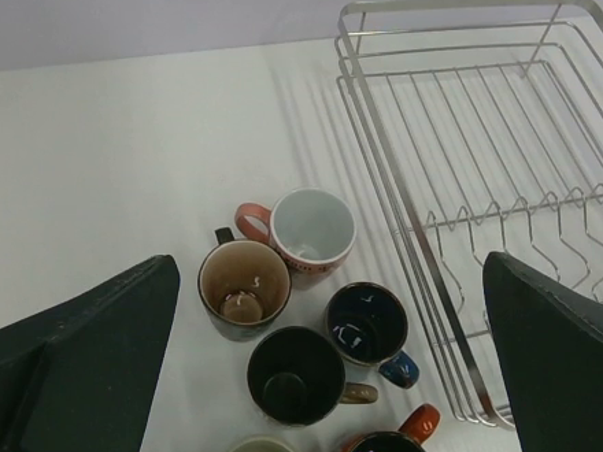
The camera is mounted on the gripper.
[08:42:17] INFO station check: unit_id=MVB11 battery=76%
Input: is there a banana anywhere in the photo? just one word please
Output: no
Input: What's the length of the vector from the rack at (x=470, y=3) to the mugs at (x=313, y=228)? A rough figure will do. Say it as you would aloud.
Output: thirty-five centimetres
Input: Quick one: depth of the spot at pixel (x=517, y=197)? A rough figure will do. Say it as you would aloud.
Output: fifty-seven centimetres
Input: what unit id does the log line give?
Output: it's MVB11
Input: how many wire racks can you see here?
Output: there is one wire rack.
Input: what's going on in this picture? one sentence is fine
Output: a group of mugs in different colours sits on a white surface next to a metal wire dish rack, with dark gripper fingers at both sides.
